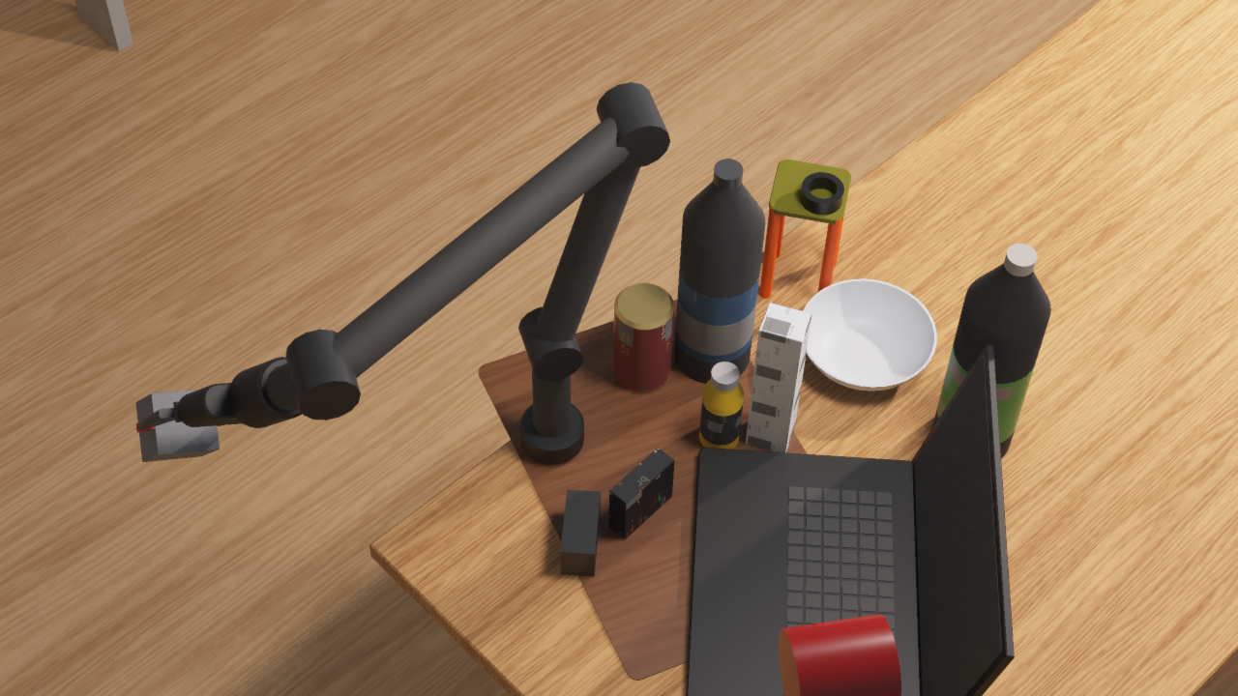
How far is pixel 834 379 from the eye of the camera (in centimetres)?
214.3

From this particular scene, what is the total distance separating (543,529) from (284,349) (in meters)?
1.049

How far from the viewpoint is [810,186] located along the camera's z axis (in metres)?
2.143

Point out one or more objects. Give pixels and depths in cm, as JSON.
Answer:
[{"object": "bottle", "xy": [719, 275], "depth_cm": 202.7}, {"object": "box", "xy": [641, 493], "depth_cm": 201.2}]

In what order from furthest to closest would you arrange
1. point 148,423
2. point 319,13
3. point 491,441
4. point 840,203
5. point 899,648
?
point 319,13
point 491,441
point 840,203
point 899,648
point 148,423

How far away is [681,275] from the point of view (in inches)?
81.78

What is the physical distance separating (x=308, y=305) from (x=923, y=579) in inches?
53.86

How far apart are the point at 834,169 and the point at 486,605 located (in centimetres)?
63.2

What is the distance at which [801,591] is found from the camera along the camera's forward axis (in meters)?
2.003

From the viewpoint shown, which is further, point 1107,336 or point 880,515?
point 1107,336

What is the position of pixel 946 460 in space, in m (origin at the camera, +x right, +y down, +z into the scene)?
(0.340, 0.117, 1.990)

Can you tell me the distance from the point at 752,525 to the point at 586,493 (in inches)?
7.18

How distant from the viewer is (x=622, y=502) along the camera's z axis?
6.560 ft

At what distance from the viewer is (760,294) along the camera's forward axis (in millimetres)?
2261

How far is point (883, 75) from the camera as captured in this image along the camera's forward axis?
3387mm

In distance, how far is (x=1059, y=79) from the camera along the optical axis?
249.5 centimetres

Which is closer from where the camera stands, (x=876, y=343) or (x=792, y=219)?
(x=876, y=343)

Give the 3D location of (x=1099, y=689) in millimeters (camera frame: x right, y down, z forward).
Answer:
(490, 349, 1954)
